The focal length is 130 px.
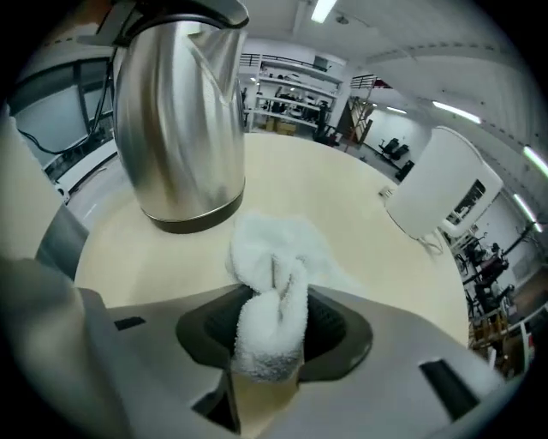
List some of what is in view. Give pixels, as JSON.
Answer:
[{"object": "white cloth", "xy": [276, 256]}]

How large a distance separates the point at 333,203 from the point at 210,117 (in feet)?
0.774

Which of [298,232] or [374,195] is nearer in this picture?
[298,232]

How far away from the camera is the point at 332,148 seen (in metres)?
0.594

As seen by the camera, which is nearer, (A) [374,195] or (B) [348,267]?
(B) [348,267]

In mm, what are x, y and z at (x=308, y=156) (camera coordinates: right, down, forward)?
(115, -219, 417)

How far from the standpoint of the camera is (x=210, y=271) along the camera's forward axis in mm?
117

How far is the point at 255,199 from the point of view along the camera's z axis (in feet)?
0.682

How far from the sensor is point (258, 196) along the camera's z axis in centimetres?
21.3

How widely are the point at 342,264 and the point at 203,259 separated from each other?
6.46 inches

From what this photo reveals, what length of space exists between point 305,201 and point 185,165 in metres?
0.188

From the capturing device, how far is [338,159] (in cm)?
48.4

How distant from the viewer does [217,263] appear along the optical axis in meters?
0.124

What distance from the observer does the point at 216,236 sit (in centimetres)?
14.5

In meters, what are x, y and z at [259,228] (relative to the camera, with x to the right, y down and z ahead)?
(-0.019, 0.010, 0.144)

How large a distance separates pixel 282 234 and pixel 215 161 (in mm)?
103

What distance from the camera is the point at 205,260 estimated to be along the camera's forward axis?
0.406 ft

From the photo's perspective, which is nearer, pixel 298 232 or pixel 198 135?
pixel 198 135
